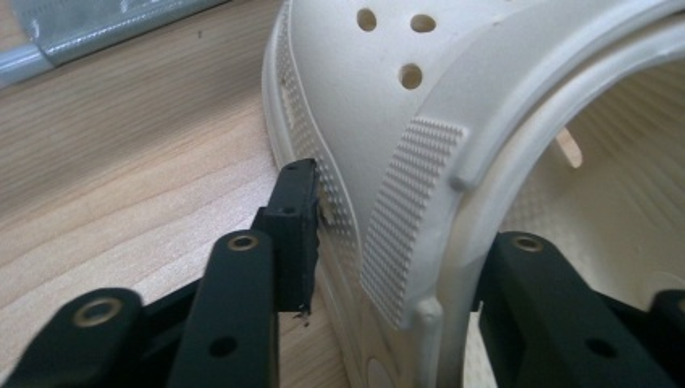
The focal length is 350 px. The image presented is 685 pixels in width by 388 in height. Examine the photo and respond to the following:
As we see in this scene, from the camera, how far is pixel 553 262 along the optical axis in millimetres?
69

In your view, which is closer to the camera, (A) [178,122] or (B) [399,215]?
(B) [399,215]

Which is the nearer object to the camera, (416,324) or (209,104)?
(416,324)

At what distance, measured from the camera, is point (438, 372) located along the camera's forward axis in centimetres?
7.0

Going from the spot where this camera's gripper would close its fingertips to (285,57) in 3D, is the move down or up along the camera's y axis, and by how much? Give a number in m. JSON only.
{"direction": "up", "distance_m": 0.047}

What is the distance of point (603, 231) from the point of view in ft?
0.466

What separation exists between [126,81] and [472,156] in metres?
0.157

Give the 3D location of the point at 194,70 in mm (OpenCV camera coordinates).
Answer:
(-68, -57, 160)

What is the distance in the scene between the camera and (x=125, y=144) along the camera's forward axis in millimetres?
146

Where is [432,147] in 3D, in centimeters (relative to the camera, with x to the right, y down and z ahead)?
(1.7, -0.9, 6.8)

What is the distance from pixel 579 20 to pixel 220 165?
128 mm

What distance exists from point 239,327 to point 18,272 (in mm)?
126

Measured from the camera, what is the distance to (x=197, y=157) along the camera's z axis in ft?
0.484

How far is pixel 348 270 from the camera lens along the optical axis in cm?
10.1

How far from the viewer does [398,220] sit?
71 millimetres

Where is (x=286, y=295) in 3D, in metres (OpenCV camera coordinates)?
(-0.013, 0.024, 0.083)

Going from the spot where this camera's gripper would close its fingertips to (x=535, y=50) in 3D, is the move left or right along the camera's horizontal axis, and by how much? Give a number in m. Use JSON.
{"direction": "right", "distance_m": 0.025}

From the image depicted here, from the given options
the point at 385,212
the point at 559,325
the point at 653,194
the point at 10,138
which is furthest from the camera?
the point at 10,138

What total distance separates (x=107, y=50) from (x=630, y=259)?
23.9 centimetres

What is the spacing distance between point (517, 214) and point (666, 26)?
9.7cm

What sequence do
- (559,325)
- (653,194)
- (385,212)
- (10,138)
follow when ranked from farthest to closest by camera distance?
1. (10,138)
2. (653,194)
3. (385,212)
4. (559,325)

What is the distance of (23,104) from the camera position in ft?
0.479

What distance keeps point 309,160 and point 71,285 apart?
103 mm

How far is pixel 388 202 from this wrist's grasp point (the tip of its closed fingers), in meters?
0.037

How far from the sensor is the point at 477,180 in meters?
0.063

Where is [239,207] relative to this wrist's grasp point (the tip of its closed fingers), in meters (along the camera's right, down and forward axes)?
(-0.052, 0.004, 0.032)

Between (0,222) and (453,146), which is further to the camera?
(0,222)
